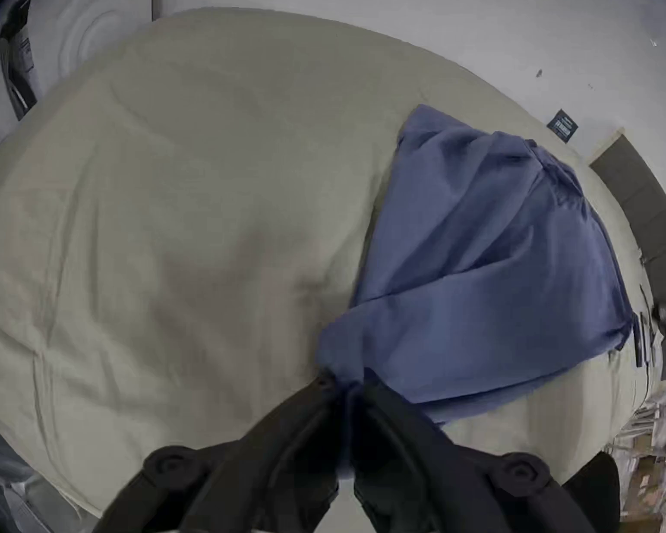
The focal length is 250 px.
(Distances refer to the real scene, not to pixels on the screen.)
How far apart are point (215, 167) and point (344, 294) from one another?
5.42 inches

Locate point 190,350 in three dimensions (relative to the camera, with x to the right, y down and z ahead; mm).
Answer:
(-79, 46, 117)

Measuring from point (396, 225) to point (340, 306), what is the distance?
0.068 m

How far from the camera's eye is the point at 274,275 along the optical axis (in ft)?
0.477

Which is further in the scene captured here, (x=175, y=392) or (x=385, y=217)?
(x=385, y=217)

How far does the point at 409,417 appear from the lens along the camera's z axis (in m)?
0.068

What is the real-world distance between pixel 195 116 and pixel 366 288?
0.226 metres

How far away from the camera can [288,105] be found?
0.219m

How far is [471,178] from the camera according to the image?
18.8cm

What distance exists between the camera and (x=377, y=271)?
154 mm

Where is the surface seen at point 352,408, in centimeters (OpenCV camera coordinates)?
(0.7, 5.7, 8.7)

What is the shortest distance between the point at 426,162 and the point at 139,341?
242 millimetres

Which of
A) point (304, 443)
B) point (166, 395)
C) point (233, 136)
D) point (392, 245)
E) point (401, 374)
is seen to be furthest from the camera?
point (233, 136)

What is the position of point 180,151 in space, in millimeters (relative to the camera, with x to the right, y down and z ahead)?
(-130, -96, 166)

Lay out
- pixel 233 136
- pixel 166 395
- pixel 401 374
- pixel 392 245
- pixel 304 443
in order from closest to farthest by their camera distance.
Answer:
pixel 304 443 < pixel 166 395 < pixel 401 374 < pixel 392 245 < pixel 233 136

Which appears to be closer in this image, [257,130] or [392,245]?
[392,245]

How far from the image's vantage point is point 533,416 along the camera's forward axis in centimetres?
14.0

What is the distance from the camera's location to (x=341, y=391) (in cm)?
9.1

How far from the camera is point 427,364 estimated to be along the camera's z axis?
0.470 feet

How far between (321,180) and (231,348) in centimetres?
13.6

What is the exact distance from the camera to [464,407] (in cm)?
13.5

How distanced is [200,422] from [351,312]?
108mm
